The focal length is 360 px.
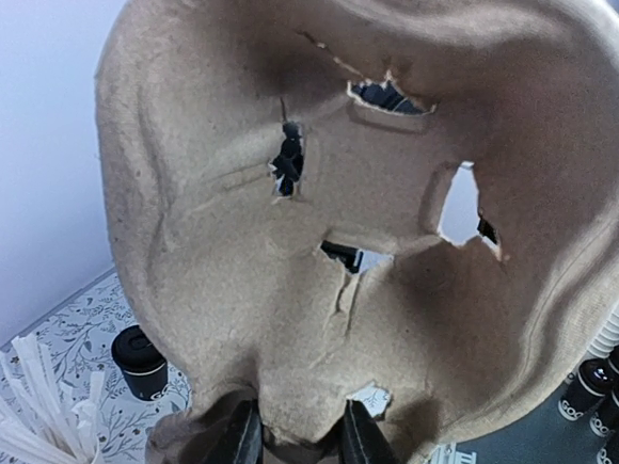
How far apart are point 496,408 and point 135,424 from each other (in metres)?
0.566

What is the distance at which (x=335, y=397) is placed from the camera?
0.081 meters

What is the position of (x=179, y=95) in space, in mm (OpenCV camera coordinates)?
(-25, -26, 63)

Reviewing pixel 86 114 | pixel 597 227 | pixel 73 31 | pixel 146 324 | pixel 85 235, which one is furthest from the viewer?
pixel 85 235

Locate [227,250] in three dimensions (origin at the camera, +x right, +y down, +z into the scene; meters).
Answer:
(-0.019, 0.004, 0.082)

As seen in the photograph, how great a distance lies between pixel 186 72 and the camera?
61 millimetres

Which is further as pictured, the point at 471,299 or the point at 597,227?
the point at 471,299

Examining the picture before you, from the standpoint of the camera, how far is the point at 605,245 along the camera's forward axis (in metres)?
0.056

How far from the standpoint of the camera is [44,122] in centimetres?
51.9

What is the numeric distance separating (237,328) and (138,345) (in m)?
0.465

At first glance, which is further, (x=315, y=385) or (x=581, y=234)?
(x=315, y=385)

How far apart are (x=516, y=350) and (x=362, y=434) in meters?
0.039

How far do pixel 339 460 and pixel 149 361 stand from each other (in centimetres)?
45.2

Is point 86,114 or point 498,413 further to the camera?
point 86,114

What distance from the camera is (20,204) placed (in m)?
0.516

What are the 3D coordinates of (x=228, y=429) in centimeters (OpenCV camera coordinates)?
(-1.9, 4.6, 7.5)

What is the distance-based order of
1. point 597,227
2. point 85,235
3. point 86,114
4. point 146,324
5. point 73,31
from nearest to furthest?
1. point 597,227
2. point 146,324
3. point 73,31
4. point 86,114
5. point 85,235

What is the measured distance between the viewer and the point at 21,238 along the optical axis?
0.534 metres

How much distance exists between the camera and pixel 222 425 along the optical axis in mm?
88

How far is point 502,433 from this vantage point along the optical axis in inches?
20.81

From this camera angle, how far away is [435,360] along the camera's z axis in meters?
0.085

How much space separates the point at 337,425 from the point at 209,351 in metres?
0.038

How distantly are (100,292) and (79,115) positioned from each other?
1.253ft
